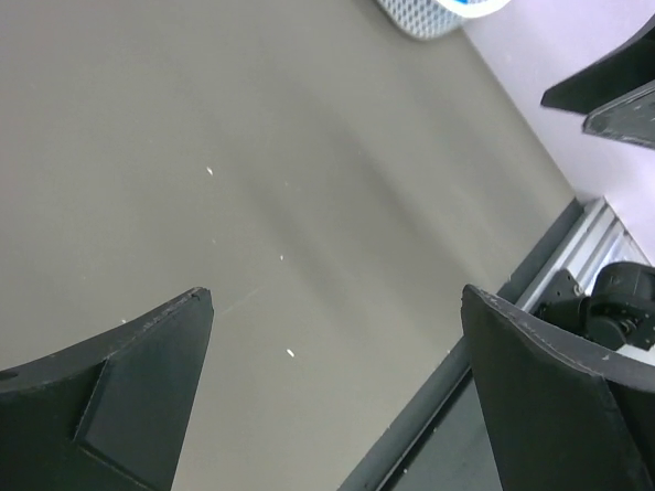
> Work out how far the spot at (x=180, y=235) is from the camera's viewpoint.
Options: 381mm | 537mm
381mm
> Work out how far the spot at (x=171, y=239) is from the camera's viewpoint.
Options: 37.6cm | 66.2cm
37.6cm
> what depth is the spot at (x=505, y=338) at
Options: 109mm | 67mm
109mm
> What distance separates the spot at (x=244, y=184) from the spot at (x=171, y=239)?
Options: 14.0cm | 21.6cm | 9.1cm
9.1cm
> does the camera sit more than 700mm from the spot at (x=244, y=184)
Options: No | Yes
No
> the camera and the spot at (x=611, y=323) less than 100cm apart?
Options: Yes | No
Yes
